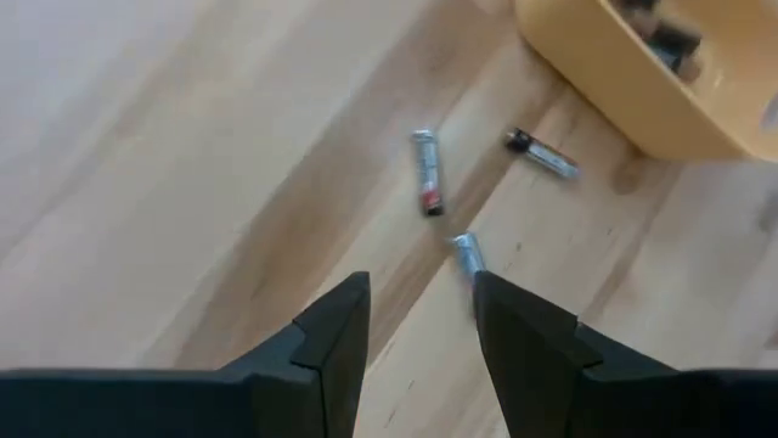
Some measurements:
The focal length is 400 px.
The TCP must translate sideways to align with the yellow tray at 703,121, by 13.1 centimetres to the right.
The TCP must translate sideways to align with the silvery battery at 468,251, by 3.0 centimetres to the right.
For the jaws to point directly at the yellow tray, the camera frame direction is up.
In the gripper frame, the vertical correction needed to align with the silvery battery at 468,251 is 3.0 centimetres down.
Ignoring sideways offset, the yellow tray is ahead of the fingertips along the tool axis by 8.6 centimetres.
